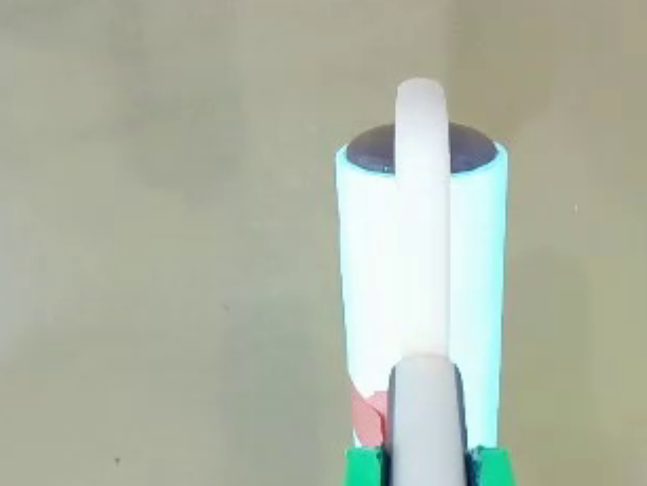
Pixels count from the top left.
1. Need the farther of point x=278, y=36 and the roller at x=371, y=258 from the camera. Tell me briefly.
Farther: point x=278, y=36
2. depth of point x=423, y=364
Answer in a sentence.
It's roughly 16 cm from the lens.
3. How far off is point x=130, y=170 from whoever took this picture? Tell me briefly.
Roughly 39 cm from the viewpoint.
